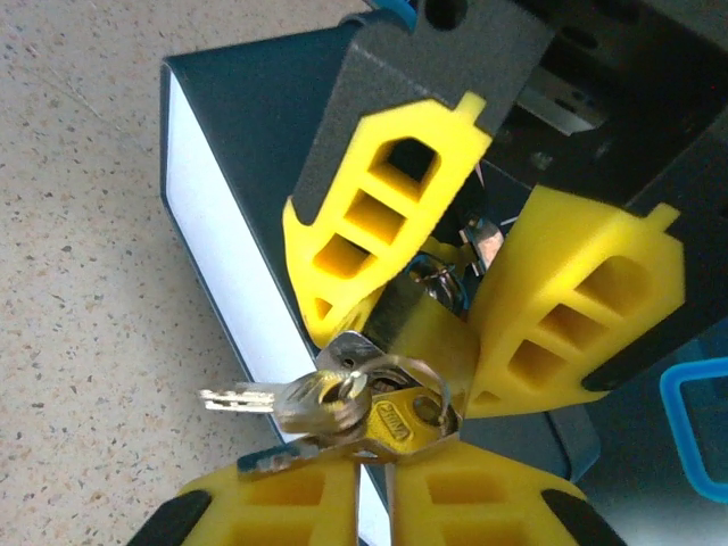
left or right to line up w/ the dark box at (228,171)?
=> Left.
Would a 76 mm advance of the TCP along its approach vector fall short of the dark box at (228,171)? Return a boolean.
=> False
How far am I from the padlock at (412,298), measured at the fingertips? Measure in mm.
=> 31 mm.
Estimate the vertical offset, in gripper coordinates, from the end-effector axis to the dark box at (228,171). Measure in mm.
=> Up by 46 mm.
